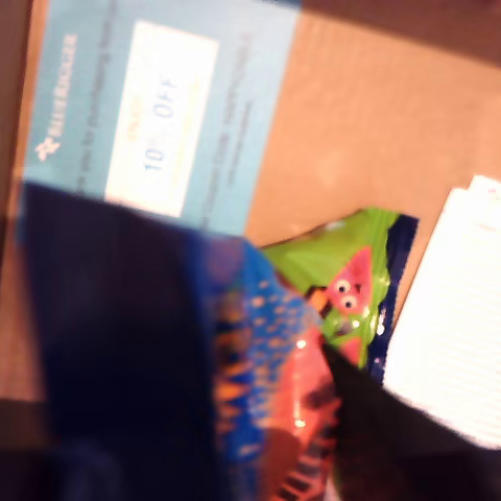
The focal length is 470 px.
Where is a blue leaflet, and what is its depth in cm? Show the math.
Location: (162, 104)
Edges: (38, 76), (271, 118)
Size in the image = √((271 - 38)² + (118 - 76)²) = 237 px
True size ≈ 6.2 cm
Distance = focal length · true size / size in the image = 470 · 6.2 / 237 = 12.3 cm
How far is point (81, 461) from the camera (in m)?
0.07
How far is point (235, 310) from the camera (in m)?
0.10
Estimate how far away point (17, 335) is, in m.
0.14
